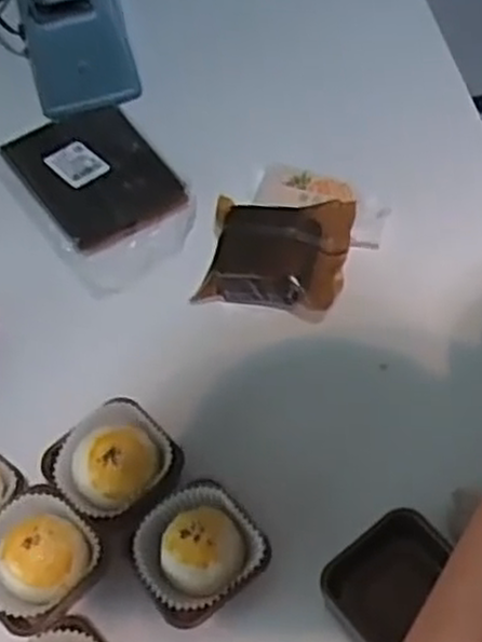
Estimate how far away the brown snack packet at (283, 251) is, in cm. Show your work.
Edges: (191, 301), (355, 202)
True size ≈ 14.2 cm
Size in the image = √((355 − 191)² + (301 − 202)²) = 192 px
Focal length ≈ 820 px
Distance = focal length × true size / size in the image = 820 × 14.2 / 192 = 60.6 cm
